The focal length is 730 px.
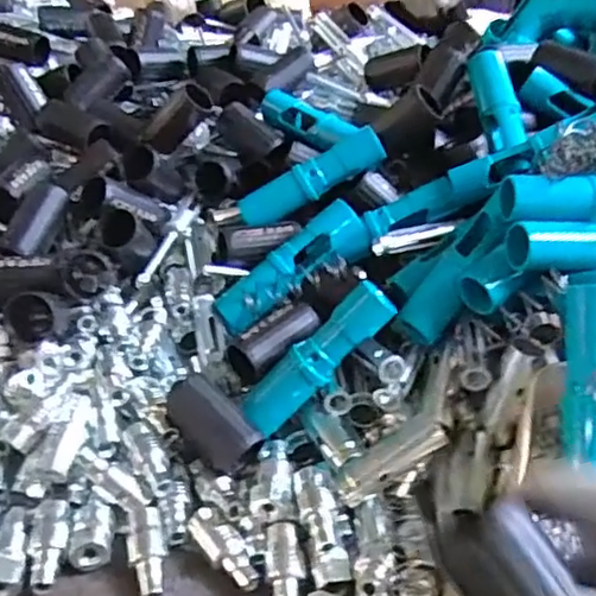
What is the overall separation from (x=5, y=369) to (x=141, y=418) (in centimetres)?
10.3

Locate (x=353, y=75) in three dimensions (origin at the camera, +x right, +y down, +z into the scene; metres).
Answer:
(0.055, -0.221, 0.714)

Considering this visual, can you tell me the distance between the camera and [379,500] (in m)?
0.442

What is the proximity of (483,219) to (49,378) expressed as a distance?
30.5 cm

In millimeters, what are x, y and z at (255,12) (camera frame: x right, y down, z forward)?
(-48, -327, 821)

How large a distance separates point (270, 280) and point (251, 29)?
397 mm

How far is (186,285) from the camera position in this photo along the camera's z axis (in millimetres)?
557

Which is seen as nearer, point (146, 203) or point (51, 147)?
point (146, 203)

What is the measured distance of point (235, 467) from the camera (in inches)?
17.71

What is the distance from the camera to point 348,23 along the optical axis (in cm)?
73.6

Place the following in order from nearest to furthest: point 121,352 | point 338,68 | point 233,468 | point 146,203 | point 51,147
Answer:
1. point 233,468
2. point 121,352
3. point 146,203
4. point 51,147
5. point 338,68

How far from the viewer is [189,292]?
552 millimetres

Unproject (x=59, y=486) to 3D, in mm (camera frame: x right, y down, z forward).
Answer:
(-147, 116, 455)

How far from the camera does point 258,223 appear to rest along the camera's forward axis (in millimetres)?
565

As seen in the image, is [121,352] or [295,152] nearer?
[121,352]

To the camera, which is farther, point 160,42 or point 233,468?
point 160,42

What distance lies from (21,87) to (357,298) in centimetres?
39.7

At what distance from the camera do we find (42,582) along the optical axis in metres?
0.398

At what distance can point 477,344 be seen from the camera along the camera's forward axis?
0.465m

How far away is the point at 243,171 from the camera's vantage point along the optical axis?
613mm

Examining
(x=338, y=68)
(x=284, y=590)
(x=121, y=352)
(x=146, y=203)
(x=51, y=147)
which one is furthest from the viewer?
(x=338, y=68)

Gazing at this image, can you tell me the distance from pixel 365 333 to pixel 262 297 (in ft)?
0.285

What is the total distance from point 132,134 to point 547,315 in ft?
1.262
